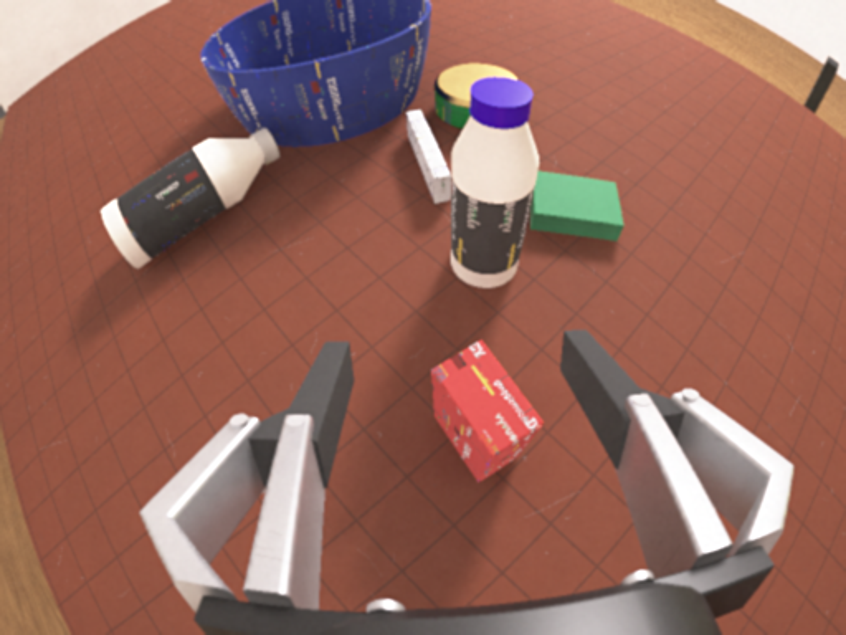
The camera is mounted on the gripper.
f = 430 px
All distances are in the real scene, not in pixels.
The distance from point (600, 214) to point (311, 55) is 41cm.
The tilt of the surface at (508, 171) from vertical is 22°.
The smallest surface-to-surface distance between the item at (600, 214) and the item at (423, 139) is 6cm.
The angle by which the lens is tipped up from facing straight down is 30°.
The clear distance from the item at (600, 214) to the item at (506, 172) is 2cm.
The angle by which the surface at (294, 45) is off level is 77°.
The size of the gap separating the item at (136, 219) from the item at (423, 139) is 12cm.
